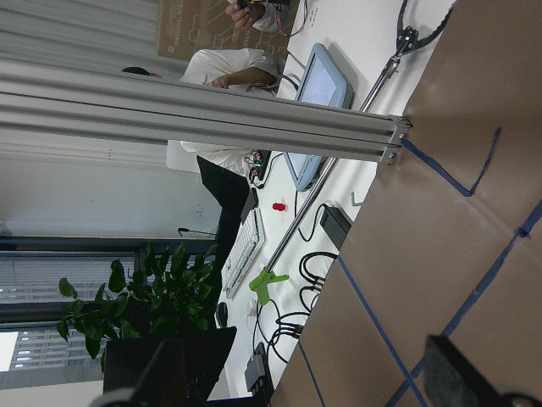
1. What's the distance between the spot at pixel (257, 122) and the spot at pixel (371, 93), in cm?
approx 32.1 centimeters
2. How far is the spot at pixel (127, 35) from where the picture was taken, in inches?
The camera is 121.7 inches from the spot at pixel (127, 35).
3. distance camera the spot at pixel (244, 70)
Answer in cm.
Depth: 141.5 centimeters.
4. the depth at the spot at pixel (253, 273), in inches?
It's about 52.5 inches away.
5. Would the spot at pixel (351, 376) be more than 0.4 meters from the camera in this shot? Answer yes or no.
yes
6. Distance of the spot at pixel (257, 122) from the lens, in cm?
47.2 centimeters or so.
